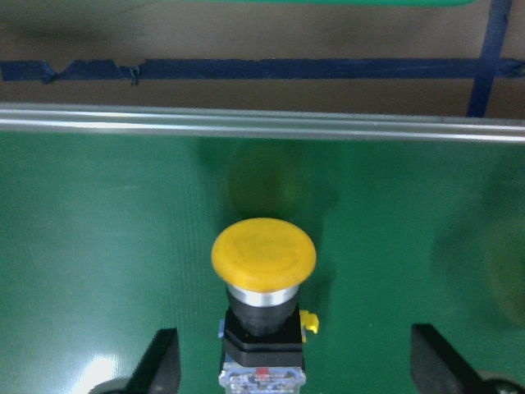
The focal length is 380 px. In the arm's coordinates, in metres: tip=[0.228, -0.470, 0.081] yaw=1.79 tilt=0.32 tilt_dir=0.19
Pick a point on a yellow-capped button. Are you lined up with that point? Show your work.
Yellow-capped button: at (261, 254)
Going straight down, the gripper lands at: (292, 334)
Gap right in the image ≈ -0.012 m
Gap up in the image ≈ 0.039 m
Image right, in the arm's axes = (cos(yaw), sin(yaw)) = (cos(1.79), sin(1.79)) = (-0.217, 0.976)
Image up, in the arm's axes = (-sin(yaw), cos(yaw)) = (-0.976, -0.217)
Move = gap right × image right + gap up × image up = -0.012 × (-0.217, 0.976) + 0.039 × (-0.976, -0.217) = (-0.035, -0.020) m
Goal = tip + move = (0.228, -0.470) + (-0.035, -0.020) = (0.193, -0.490) m
Length of the move = √((-0.035)² + (-0.020)²) = 0.040 m
Lined up (within 0.02 m)? 0.040 ≥ 0.02, so no
